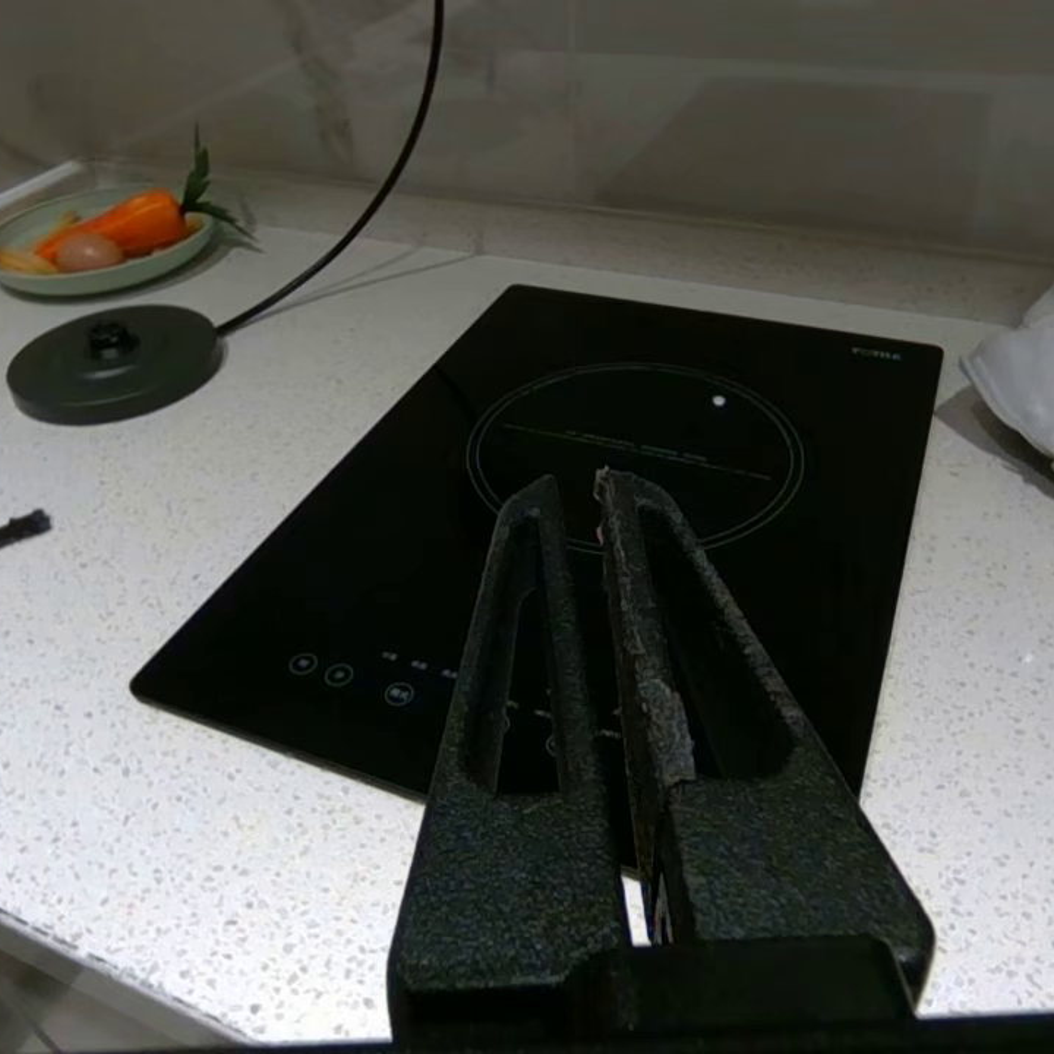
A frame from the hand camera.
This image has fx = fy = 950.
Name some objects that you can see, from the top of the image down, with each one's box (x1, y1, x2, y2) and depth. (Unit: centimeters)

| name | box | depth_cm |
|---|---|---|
| orange carrot | [34, 189, 190, 262] | 76.4 |
| brown egg | [56, 231, 124, 272] | 73.9 |
| black induction cooktop | [132, 285, 941, 793] | 52.7 |

